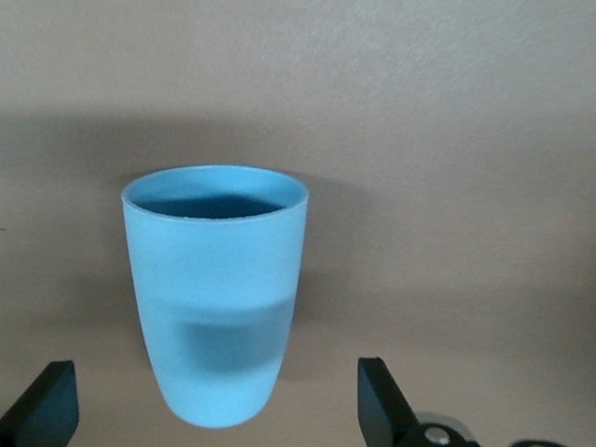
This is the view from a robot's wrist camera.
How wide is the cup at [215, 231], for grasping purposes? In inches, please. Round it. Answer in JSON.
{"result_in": 3}
